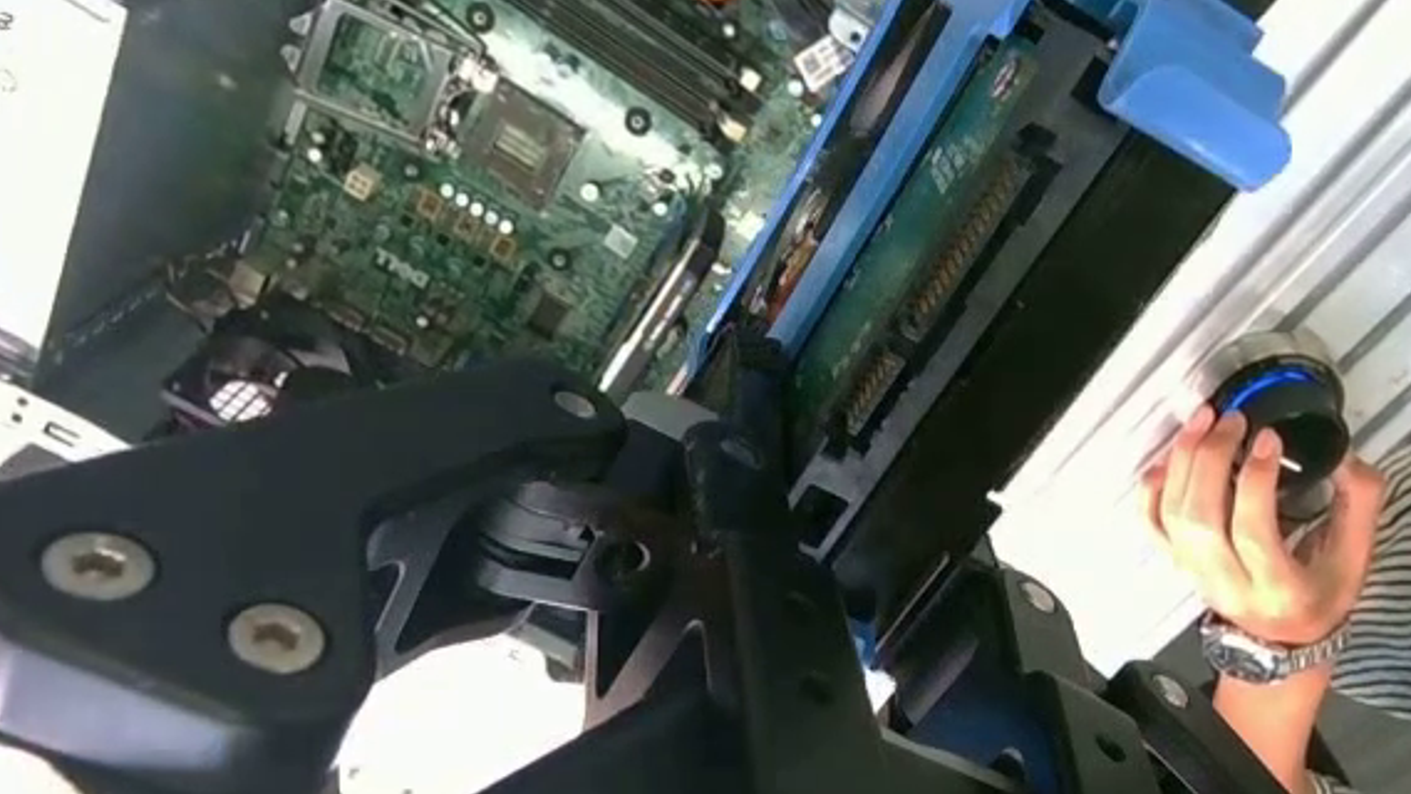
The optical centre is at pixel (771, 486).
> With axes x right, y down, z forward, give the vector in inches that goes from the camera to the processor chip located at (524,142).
(-4.2, -5.9, 16.9)
